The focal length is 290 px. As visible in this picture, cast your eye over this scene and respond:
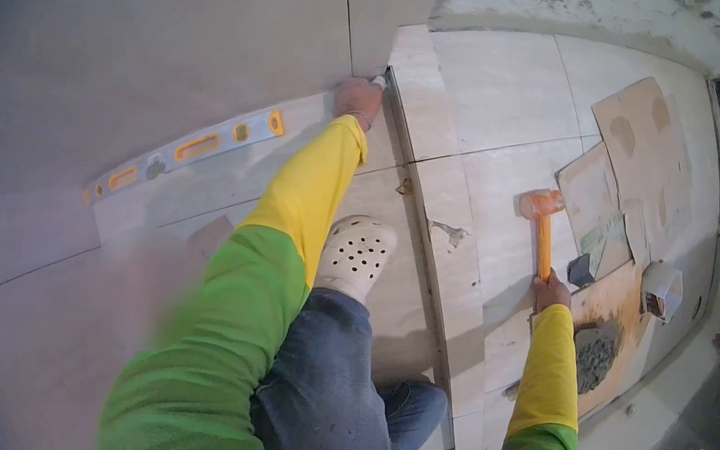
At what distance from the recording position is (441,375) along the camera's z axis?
627mm

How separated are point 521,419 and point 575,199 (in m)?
0.498

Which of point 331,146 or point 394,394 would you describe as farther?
point 394,394

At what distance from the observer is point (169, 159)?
508 mm

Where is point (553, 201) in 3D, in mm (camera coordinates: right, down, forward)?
(390, -46, 496)

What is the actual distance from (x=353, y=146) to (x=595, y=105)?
0.647m

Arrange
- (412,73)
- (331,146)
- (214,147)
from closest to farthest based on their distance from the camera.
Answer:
(331,146)
(412,73)
(214,147)

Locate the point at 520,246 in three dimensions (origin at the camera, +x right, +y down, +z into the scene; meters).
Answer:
(0.342, 0.048, 0.559)

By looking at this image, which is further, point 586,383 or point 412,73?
point 586,383

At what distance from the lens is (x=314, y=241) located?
0.284m

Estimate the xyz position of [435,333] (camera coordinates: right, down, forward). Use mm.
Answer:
(167, 242, 607)

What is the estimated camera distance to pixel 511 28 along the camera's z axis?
0.481 meters

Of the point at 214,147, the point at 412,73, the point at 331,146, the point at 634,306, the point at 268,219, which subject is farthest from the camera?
the point at 634,306

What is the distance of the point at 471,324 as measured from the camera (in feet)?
1.736

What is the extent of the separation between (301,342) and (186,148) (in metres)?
0.487

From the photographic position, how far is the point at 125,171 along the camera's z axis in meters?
0.517

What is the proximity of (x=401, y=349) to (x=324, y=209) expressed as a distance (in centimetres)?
44.2

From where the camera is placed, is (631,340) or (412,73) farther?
(631,340)

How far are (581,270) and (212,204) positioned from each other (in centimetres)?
86.6

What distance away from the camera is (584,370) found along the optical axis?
571mm

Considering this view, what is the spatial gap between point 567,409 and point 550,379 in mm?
63

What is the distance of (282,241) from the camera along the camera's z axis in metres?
0.246

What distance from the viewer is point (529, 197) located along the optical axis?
0.513 meters
